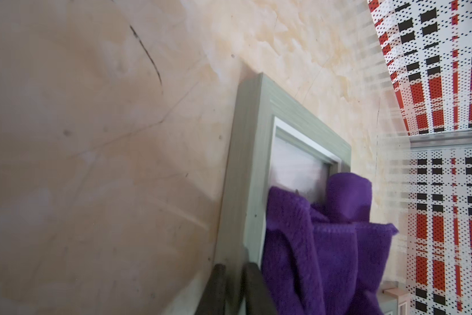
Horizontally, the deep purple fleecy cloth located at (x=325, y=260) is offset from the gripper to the right.
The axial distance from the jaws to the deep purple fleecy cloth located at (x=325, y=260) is 20 millimetres.
